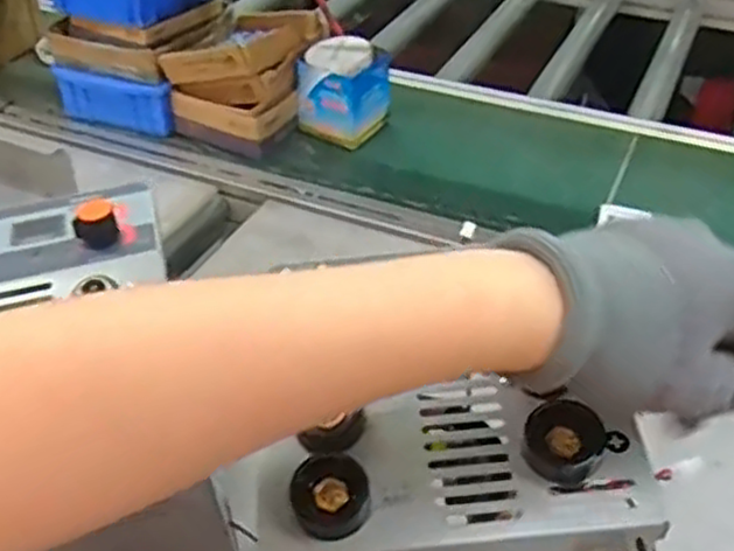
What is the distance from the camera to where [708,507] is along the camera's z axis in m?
0.654

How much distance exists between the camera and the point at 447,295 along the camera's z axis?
27.8 cm

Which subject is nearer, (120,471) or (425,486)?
(120,471)

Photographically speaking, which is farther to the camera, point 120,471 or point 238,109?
point 238,109

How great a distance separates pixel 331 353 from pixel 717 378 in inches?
5.60

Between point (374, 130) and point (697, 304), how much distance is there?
2.783 ft

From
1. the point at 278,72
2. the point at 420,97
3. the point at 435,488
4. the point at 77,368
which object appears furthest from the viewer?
the point at 420,97

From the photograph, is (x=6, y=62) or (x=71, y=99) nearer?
(x=71, y=99)

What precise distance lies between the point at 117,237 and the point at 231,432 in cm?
20.1

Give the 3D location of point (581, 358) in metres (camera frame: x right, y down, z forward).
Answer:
(0.073, 0.028, 0.285)

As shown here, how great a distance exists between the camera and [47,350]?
0.234m

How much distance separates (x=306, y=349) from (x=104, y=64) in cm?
90.0

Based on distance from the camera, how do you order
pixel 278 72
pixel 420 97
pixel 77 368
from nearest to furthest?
pixel 77 368 → pixel 278 72 → pixel 420 97

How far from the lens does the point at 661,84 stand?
50.93 inches

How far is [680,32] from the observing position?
1464 millimetres

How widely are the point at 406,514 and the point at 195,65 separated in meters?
0.824

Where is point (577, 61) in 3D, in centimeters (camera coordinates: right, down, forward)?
(34.3, -35.0, 137.2)

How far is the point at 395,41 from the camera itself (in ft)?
4.722

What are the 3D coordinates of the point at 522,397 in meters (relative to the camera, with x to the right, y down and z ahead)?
(0.065, 0.051, 0.350)

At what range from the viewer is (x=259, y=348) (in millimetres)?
262

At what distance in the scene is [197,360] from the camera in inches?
9.97

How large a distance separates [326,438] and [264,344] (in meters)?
0.090

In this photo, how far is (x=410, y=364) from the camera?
0.280 metres
